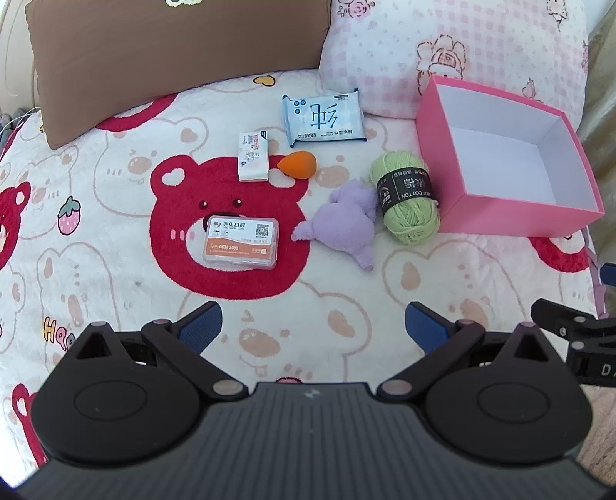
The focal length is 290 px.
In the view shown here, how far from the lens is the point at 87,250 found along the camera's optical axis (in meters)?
0.350

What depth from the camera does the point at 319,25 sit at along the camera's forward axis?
38.1 cm

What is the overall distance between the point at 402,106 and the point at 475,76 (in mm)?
152

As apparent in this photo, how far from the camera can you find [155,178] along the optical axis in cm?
39.4

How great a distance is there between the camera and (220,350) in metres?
0.306

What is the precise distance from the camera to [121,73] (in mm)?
362

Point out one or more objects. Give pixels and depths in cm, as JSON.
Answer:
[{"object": "orange sponge", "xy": [297, 164], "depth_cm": 37.8}, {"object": "green yarn ball", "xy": [406, 198], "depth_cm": 31.1}, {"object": "blue wet-wipe pack", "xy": [325, 117], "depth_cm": 40.1}, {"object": "brown pillow", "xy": [173, 58], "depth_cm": 37.5}, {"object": "pink checked pillow", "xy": [443, 50], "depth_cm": 35.2}, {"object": "bed blanket", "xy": [116, 269], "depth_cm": 34.1}]

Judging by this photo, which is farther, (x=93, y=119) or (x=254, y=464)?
(x=93, y=119)

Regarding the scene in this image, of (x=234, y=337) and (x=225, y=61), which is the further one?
(x=225, y=61)

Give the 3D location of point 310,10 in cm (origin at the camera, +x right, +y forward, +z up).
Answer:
(-0.1, 35.4, 36.3)

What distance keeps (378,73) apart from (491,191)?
0.255 m

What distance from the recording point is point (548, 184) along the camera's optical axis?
391 mm

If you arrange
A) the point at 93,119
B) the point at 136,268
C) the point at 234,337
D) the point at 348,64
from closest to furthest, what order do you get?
the point at 234,337 < the point at 136,268 < the point at 348,64 < the point at 93,119

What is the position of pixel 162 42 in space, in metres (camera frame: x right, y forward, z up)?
(-0.243, 0.344, 0.320)

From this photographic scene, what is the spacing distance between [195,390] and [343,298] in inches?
11.40

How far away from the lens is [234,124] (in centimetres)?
42.4

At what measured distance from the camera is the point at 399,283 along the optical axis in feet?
1.121

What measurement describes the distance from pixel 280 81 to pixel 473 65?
34.0 centimetres
